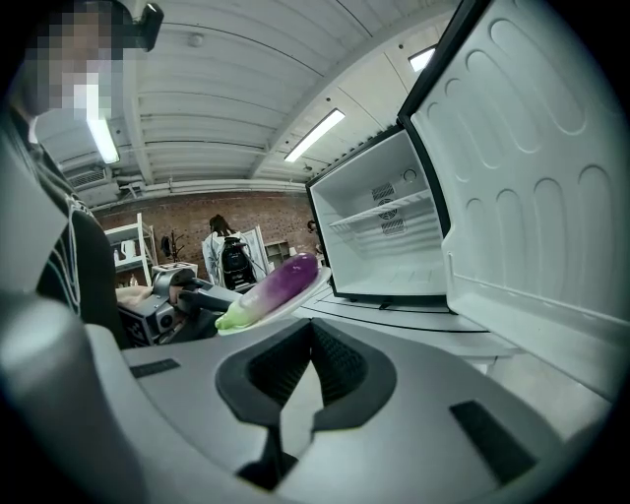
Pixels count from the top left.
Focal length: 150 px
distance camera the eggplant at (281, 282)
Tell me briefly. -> I'd estimate 0.189 metres.
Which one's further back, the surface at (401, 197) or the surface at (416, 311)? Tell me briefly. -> The surface at (401, 197) is further away.
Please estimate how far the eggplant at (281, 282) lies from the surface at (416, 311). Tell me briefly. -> Roughly 0.386 metres.
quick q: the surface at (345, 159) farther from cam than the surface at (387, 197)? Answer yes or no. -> No
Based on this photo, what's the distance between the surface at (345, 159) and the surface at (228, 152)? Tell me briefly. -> Just about 2.671 metres.
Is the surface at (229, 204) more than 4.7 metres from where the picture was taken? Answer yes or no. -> No
